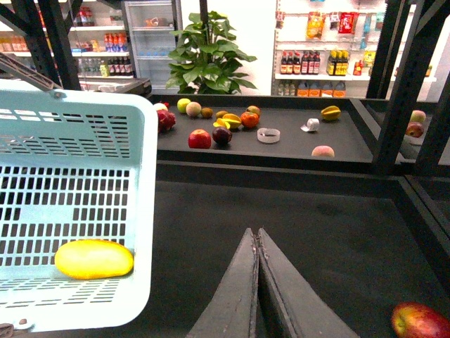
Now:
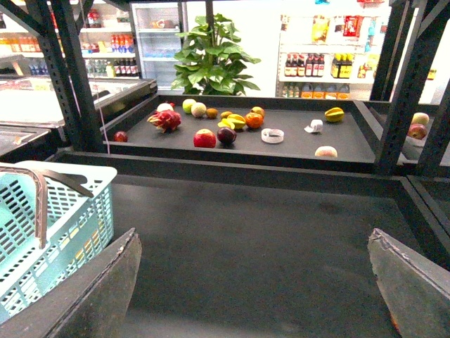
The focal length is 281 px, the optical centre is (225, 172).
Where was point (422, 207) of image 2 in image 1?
[421, 208]
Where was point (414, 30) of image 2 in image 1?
[412, 27]
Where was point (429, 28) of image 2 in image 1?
[427, 25]
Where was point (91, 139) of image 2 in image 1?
hidden
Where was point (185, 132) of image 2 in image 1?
[180, 132]
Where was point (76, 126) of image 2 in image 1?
hidden
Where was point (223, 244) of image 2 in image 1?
[219, 249]
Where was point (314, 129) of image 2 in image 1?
[311, 128]
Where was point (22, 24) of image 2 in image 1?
[8, 23]
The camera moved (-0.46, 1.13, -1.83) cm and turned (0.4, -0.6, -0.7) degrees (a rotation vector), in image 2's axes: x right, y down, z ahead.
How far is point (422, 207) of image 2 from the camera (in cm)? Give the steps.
Match in image 1: (421, 208)
Lens distortion: small
Without the rotation = (421, 208) rotated by (-0.4, 0.6, 0.7) degrees = (425, 213)
Parallax in y = 213 - 207 = 6 px, too small to triangulate
Depth ≈ 72.4 cm
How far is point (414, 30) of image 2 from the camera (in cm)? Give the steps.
Match in image 1: (412, 27)
Lens distortion: small
Without the rotation = (412, 27) rotated by (-0.4, 0.6, 0.7) degrees = (417, 31)
Parallax in x = 417 - 414 = 3 px, too small to triangulate
Depth ≈ 66.9 cm
